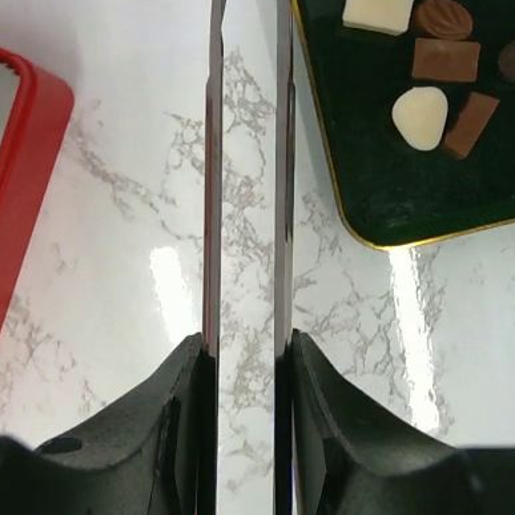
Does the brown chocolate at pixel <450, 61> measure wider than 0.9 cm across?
yes
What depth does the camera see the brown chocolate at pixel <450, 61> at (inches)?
about 11.3 in
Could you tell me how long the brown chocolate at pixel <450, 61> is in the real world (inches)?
about 1.4 in
